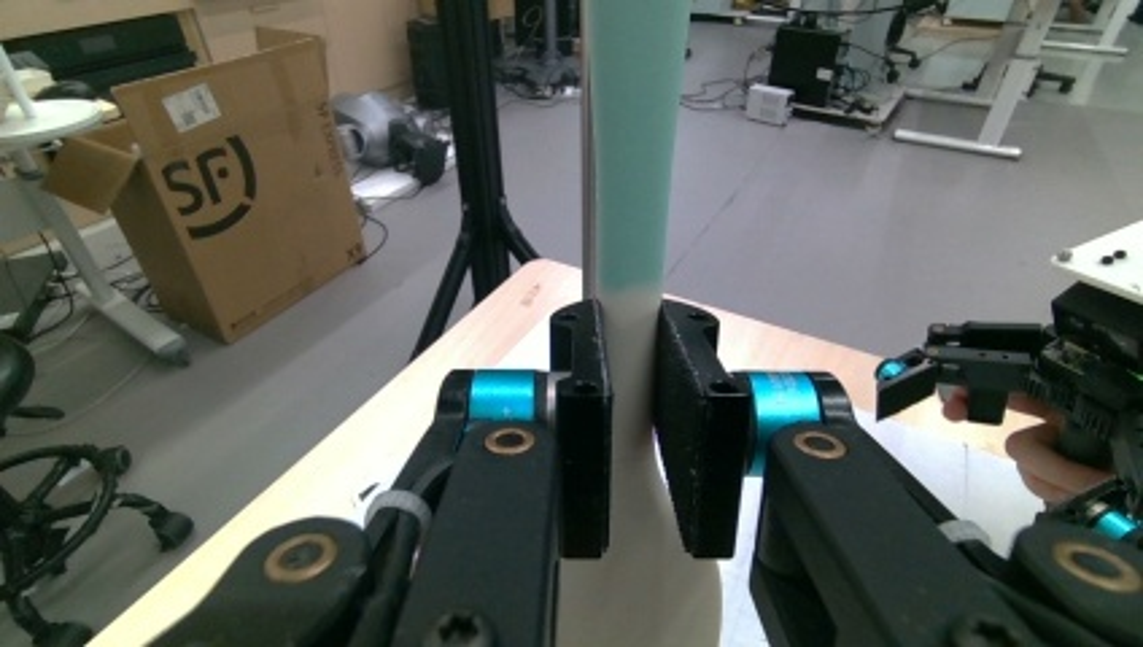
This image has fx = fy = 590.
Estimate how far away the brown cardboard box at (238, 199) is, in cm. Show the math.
Actual size ≈ 65.3 cm
Opposite edges: (161, 79), (301, 296)
Apparent size = √((301 - 161)² + (296 - 79)²) = 258 px
Depth = focal length × actual size / apparent size = 590 × 65.3 / 258 = 149.3 cm
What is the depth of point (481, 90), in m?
1.21
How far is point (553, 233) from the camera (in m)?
2.10
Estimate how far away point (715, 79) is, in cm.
365.1
